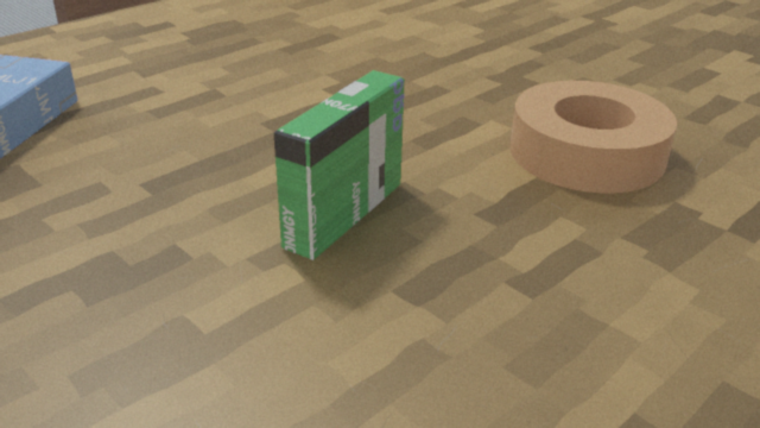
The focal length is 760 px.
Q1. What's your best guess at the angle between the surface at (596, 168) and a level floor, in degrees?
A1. 90°

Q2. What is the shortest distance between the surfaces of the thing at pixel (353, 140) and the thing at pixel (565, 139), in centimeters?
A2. 5.1 cm

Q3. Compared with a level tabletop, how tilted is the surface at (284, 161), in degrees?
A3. 90°

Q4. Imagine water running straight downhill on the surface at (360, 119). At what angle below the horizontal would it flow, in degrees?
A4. 90°

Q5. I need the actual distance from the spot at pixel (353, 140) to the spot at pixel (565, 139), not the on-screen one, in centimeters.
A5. 8.6 cm

